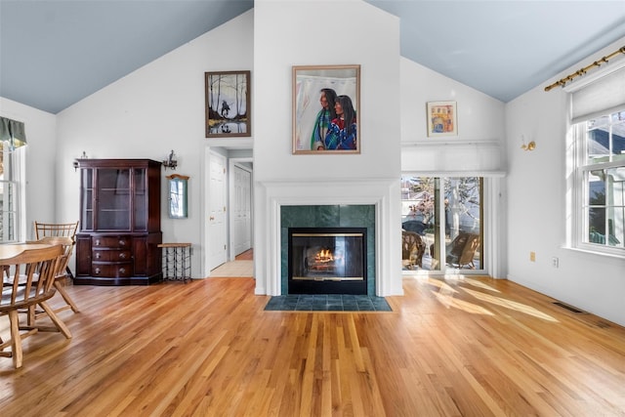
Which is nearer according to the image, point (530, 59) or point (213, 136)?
point (530, 59)

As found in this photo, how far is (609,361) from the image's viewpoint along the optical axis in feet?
6.91

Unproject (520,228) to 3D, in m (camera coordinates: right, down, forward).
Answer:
(2.80, 0.26, 4.16)

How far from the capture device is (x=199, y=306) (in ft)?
11.1

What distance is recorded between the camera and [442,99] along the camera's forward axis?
14.6 ft

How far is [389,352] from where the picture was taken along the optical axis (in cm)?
226

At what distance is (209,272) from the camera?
4832 millimetres

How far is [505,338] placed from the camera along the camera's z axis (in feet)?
8.15

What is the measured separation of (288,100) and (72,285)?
389 centimetres

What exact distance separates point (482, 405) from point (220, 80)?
15.7 ft

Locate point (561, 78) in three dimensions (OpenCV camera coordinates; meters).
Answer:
(2.75, -1.44, 3.42)

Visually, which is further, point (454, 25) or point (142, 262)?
point (142, 262)

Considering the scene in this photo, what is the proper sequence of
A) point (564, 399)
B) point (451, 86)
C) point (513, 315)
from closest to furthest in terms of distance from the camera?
point (564, 399)
point (513, 315)
point (451, 86)

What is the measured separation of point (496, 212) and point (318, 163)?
2769 mm

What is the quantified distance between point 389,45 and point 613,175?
266cm

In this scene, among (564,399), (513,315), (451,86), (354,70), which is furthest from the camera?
(451,86)

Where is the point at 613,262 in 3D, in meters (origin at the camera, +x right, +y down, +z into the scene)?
(2.74, 0.49, 2.81)

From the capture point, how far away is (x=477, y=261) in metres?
4.67

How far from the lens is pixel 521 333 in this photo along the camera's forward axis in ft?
8.45

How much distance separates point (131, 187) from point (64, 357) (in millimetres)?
2646

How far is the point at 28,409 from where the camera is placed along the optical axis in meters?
1.62

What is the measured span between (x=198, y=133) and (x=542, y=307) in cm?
487
